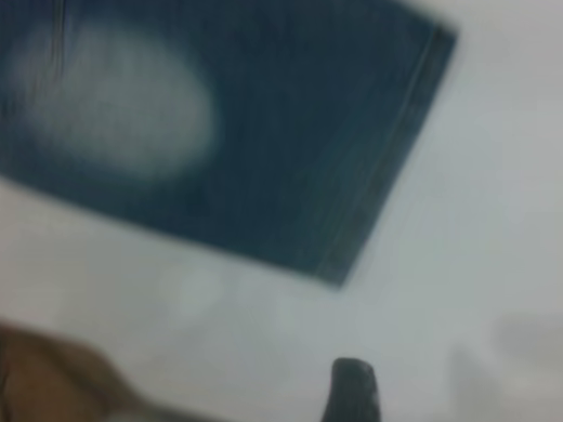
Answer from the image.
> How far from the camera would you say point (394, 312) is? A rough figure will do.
Approx. 40 centimeters
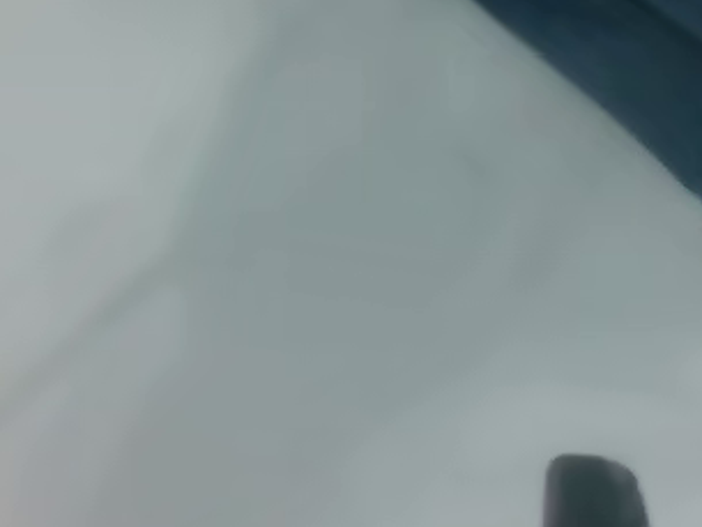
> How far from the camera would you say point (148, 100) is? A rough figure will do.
Approx. 34 centimeters
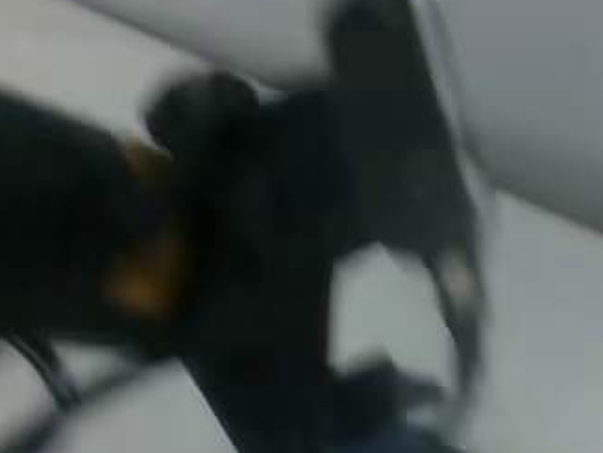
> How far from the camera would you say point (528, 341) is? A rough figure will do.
Approx. 72 centimeters
